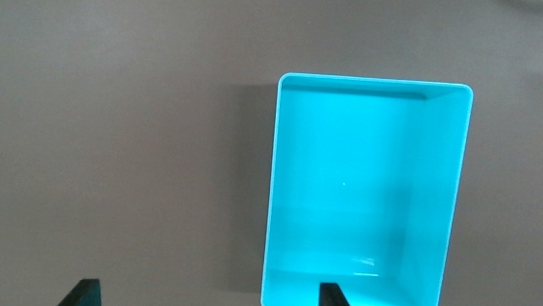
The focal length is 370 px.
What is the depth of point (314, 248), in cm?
59.8
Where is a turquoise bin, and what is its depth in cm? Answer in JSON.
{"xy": [366, 161], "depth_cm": 57.0}
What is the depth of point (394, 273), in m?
0.60
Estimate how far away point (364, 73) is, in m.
0.55
